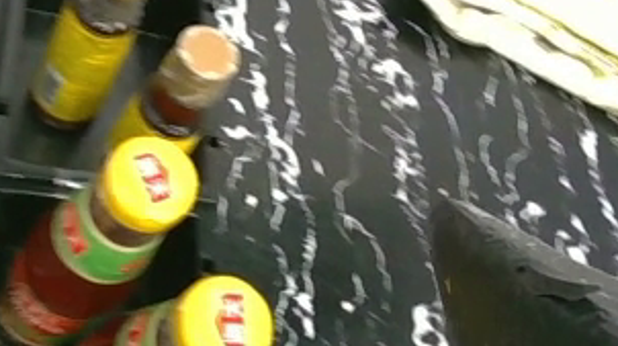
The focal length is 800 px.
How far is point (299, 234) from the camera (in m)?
0.518
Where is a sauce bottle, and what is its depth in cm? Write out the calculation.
Position in the image: (76, 269)
Opposite edges: (51, 213), (137, 275)
Span in pixels = √((137 - 51)² + (275 - 213)²) = 106 px
Physical span ≈ 4.3 cm
Depth = focal length · physical span / span in pixels = 800 · 4.3 / 106 = 32.5 cm
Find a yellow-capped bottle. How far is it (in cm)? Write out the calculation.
Position in the image: (95, 33)
Opposite edges: (62, 11), (134, 40)
Span in pixels = √((134 - 62)² + (40 - 11)²) = 78 px
Physical span ≈ 3.9 cm
Depth = focal length · physical span / span in pixels = 800 · 3.9 / 78 = 40.0 cm
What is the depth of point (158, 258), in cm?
44.7
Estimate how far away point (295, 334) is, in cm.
48.6
